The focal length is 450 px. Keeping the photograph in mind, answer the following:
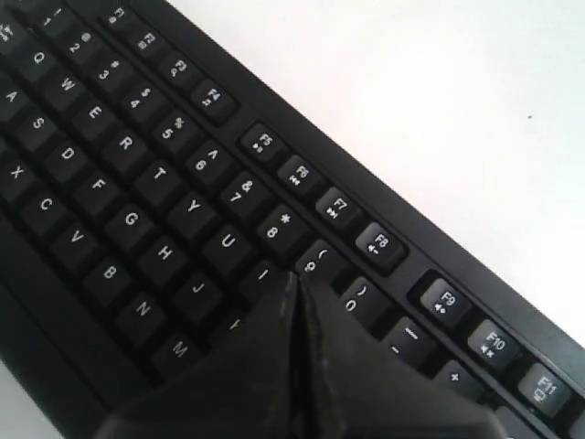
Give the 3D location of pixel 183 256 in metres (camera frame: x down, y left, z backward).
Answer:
(0.020, 0.040, -0.164)

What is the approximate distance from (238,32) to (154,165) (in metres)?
0.081

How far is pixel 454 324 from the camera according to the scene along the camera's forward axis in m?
0.152

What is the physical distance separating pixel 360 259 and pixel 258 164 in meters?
0.052

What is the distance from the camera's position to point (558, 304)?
0.173 metres

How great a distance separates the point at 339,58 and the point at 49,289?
0.153 meters

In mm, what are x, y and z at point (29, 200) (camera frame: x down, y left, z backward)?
(0, 101, -175)

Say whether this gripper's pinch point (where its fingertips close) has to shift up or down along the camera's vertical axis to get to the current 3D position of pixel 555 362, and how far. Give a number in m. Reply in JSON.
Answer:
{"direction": "down", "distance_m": 0.018}

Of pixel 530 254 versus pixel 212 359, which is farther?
pixel 530 254

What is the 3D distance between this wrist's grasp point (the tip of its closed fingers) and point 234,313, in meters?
0.045

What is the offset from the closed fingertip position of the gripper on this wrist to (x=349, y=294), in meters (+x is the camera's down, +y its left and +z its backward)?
(-0.002, -0.019, -0.036)

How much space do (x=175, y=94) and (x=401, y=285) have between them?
115mm

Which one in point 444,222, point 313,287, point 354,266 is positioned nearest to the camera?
point 313,287

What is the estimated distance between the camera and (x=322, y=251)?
161 mm

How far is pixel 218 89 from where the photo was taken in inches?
7.07

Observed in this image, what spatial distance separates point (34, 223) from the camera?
0.565ft

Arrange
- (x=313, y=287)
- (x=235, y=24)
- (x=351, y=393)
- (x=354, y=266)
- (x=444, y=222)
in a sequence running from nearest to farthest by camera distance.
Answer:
(x=351, y=393)
(x=313, y=287)
(x=354, y=266)
(x=444, y=222)
(x=235, y=24)

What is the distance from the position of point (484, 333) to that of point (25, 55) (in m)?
0.209

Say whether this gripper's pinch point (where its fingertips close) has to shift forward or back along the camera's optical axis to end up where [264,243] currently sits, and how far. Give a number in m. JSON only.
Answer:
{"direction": "forward", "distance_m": 0.043}

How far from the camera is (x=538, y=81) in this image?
0.653ft

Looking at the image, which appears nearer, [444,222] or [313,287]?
[313,287]

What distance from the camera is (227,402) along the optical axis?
5.7cm

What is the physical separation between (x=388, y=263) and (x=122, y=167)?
0.348ft

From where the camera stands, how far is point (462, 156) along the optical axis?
0.629 ft

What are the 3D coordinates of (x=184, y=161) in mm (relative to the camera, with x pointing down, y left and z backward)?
(-15, 42, -174)

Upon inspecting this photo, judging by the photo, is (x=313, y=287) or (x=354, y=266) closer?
(x=313, y=287)

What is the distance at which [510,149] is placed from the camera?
0.627 ft
